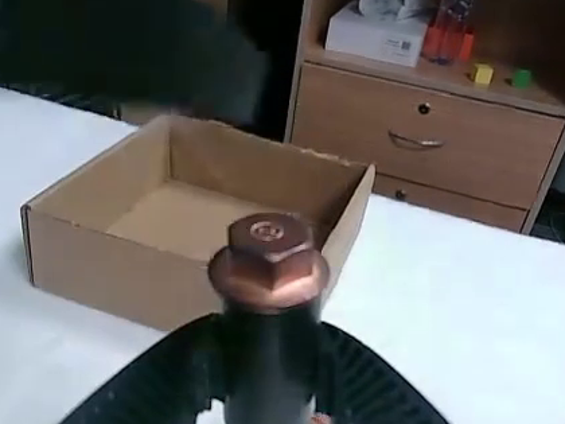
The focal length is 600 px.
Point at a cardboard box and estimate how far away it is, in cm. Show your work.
Location: (393, 42)
Edge pixels: (330, 23), (421, 42)
Size in pixels = sqrt((421 - 330)^2 + (42 - 23)^2) = 93 px
Real size ≈ 18.4 cm
Distance = focal length * real size / size in pixels = 600 * 18.4 / 93 = 118.7 cm
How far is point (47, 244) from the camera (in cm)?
31.1
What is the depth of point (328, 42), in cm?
123.7
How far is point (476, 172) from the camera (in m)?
1.209
